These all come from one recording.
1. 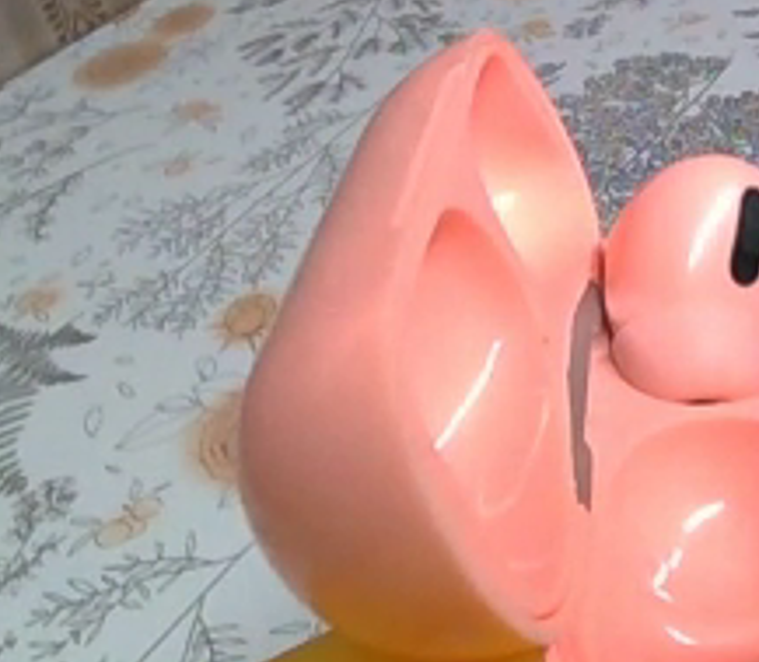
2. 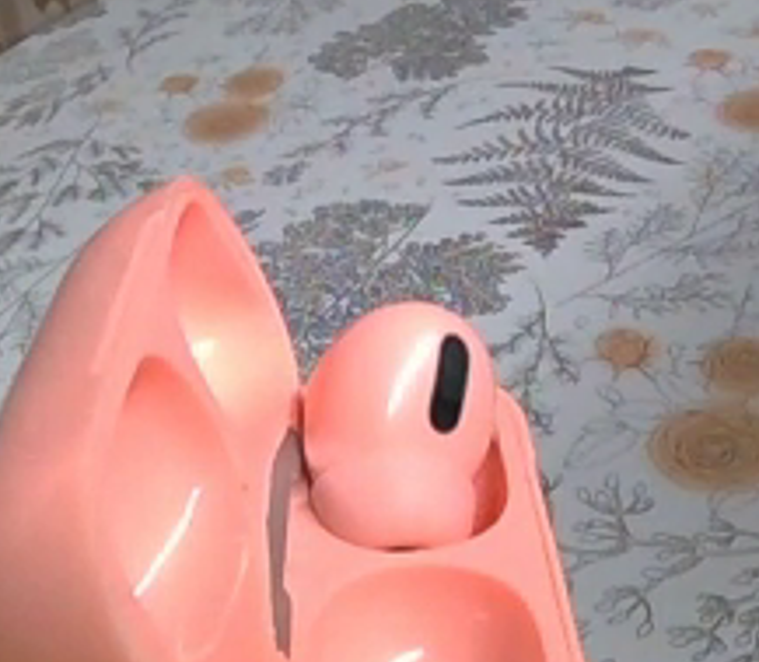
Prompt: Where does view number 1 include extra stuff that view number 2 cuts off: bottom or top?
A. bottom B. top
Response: A.

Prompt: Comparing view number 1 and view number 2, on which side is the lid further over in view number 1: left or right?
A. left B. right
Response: B.

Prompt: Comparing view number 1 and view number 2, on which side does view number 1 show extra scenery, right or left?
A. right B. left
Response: B.

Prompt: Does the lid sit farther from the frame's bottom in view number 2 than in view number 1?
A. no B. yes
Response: A.

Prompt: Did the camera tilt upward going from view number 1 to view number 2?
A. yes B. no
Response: A.

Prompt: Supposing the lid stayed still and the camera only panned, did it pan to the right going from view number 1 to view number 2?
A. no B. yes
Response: B.

